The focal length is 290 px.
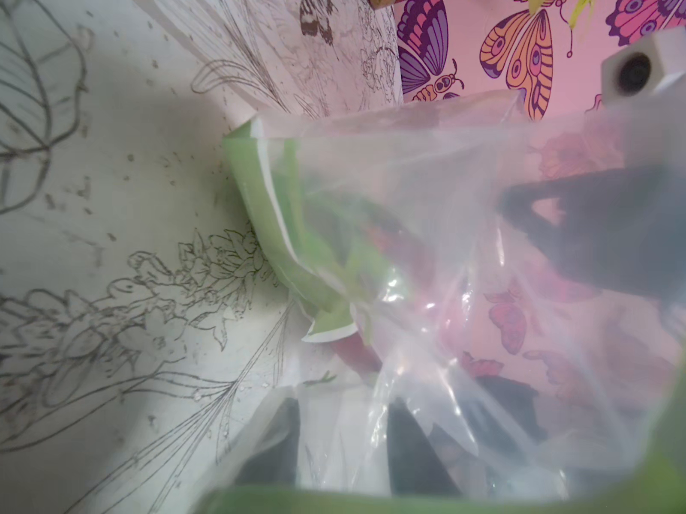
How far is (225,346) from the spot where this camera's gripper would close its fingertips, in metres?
0.06

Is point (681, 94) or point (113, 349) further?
point (681, 94)

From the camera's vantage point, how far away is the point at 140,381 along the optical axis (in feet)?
0.30

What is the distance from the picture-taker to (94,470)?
0.264ft

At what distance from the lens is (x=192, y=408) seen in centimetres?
10.9

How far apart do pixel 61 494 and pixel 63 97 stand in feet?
0.32

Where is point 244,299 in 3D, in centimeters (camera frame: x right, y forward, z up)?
(-4.6, 13.6, -1.8)

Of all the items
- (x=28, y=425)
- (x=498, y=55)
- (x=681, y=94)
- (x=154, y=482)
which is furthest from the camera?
(x=498, y=55)

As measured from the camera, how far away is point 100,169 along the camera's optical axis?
0.277 feet

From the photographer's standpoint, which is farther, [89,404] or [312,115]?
[312,115]

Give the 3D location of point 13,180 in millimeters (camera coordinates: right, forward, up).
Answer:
(-77, 68, 17)

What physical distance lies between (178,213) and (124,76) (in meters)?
0.04

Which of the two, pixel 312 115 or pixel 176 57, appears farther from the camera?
pixel 312 115

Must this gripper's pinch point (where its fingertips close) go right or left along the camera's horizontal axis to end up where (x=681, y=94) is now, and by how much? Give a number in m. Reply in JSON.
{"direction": "right", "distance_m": 0.186}

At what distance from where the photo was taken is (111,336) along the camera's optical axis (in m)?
0.09

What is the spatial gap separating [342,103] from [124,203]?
216 mm

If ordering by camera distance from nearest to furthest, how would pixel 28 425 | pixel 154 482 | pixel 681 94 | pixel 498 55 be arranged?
1. pixel 28 425
2. pixel 154 482
3. pixel 681 94
4. pixel 498 55

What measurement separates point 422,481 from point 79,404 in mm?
89

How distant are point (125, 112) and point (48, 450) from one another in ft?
0.29

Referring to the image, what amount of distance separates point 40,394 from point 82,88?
0.251 ft

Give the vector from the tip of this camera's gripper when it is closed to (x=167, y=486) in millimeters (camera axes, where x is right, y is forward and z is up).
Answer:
(-60, 3, -24)

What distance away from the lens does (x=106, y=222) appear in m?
0.09

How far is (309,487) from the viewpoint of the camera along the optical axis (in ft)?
0.52

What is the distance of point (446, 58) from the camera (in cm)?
53.2

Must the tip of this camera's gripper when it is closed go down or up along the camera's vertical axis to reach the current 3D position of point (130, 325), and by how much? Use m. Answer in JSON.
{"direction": "up", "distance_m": 0.029}

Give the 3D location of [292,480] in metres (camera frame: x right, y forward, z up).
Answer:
(-0.011, 0.063, -0.045)

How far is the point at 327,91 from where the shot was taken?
0.761 ft
